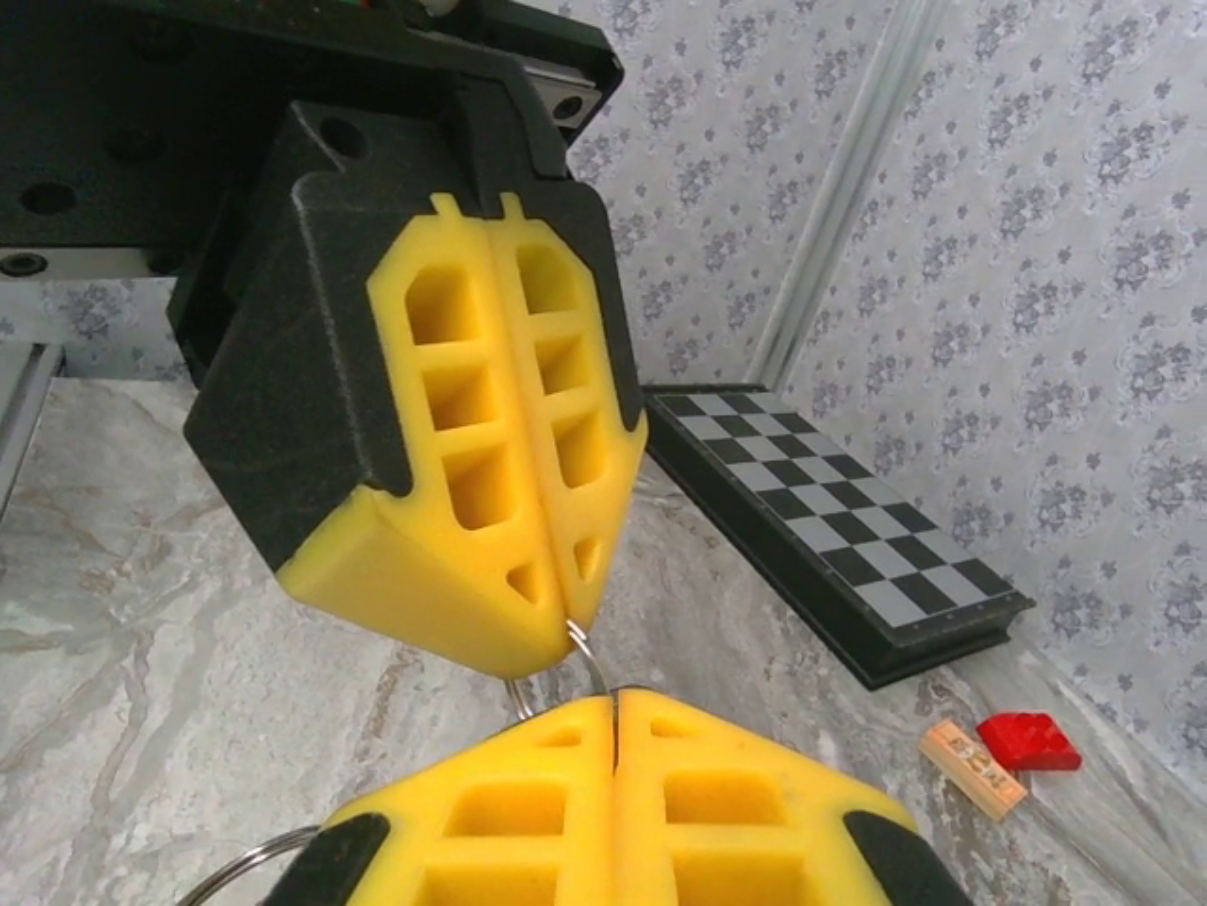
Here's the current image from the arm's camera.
<question>How far should the jaws open to grab the small red block? Tell me briefly.</question>
<answer>Probably around 3.7cm.</answer>
<question>What would a ruler say the small red block is, lengthwise? Tell me briefly.</question>
<answer>around 5.6cm</answer>
